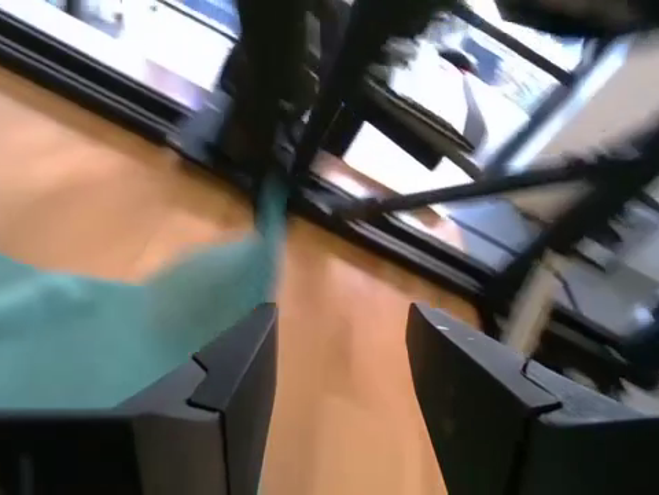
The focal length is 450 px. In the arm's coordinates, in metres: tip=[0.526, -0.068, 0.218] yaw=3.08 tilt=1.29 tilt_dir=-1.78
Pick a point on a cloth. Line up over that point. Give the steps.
Cloth: pixel (24, 323)
Spot straight below the gripper: below the image
Gap right in the image ≈ -0.111 m
Gap up in the image ≈ 0.122 m
Image right, in the arm's axes = (cos(yaw), sin(yaw)) = (cos(3.08), sin(3.08)) = (-0.998, 0.062)
Image up, in the arm's axes = (-sin(yaw), cos(yaw)) = (-0.062, -0.998)
Move = gap right · image right + gap up · image up = -0.111 · (-0.998, 0.062) + 0.122 · (-0.062, -0.998) = (0.103, -0.129) m
Goal = tip + move = (0.526, -0.068) + (0.103, -0.129) = (0.629, -0.197) m
Distance to move = √(0.103² + (-0.129)²) = 0.165 m
Lined up already (within 0.02 m)? 0.165 ≥ 0.02, so no
